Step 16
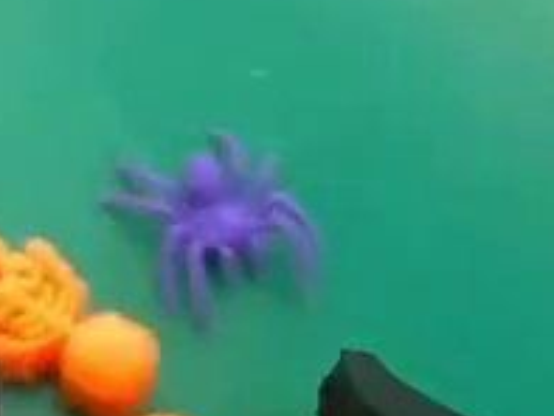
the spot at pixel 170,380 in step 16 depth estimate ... 4.8 inches.
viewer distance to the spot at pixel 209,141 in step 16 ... 5.9 inches.
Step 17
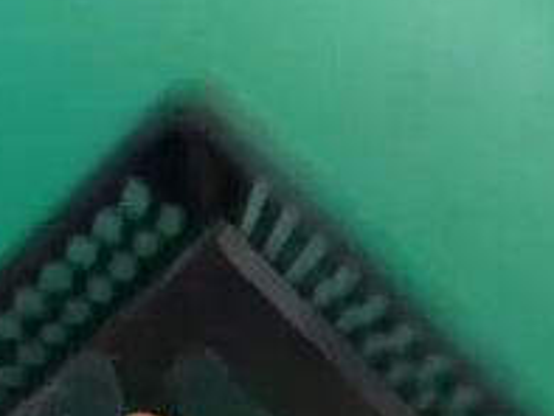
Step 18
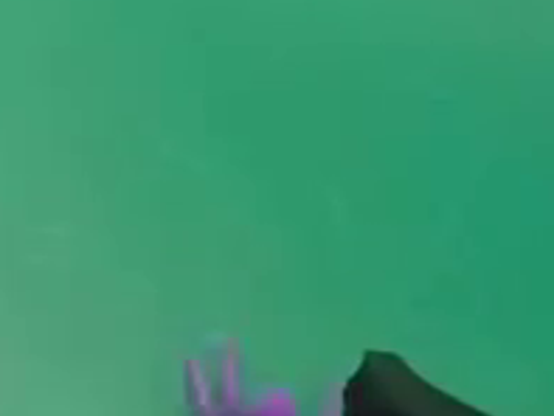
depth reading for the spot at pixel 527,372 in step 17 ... 7.8 inches.
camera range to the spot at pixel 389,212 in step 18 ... 5.8 inches.
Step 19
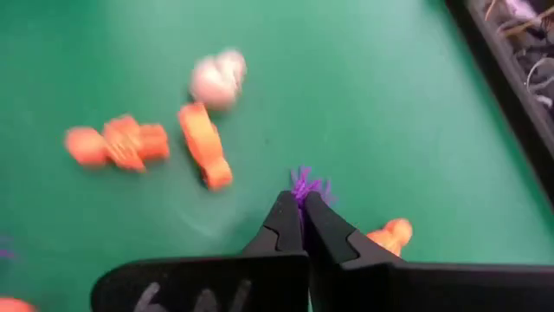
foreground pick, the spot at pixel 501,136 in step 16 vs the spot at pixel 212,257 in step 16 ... The spot at pixel 212,257 in step 16.
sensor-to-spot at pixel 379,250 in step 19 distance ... 2.5 inches.
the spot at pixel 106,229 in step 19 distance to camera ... 4.5 inches.
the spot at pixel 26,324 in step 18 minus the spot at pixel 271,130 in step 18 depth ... -0.9 inches.
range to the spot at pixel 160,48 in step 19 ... 6.0 inches.
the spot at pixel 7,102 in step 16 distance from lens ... 5.7 inches.
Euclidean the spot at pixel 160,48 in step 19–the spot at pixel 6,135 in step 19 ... 3.1 inches.
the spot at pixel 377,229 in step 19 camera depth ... 6.2 inches.
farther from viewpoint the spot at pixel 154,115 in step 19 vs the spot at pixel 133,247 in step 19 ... The spot at pixel 154,115 in step 19.
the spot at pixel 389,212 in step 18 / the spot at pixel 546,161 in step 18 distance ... 1.1 inches.
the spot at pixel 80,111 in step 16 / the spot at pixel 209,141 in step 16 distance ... 0.9 inches.
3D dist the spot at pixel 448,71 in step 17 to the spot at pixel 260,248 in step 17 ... 2.2 inches.
